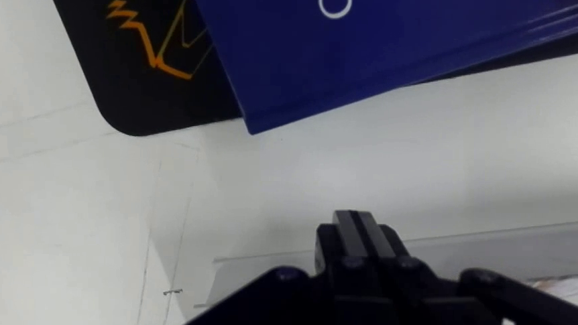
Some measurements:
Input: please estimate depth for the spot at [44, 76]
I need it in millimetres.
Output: The camera is 216 mm from the spot at [44, 76].
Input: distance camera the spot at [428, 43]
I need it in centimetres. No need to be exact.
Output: Estimated at 15 cm.
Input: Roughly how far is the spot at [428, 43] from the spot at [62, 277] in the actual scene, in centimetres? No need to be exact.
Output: It comes to 24 cm.
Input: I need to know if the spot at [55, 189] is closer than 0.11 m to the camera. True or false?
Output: false
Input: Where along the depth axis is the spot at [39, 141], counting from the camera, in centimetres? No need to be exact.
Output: It's 23 cm away.
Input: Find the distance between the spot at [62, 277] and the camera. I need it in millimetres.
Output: Maybe 270 mm.
